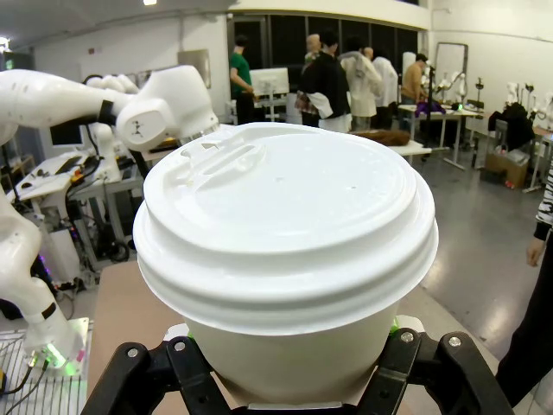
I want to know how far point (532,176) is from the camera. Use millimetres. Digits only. 3551
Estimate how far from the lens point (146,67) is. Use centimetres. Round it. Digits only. 531
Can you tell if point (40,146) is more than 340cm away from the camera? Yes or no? yes
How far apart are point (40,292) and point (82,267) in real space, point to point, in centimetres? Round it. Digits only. 185
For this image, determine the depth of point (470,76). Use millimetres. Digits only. 5272
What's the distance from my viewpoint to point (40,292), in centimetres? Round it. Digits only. 62
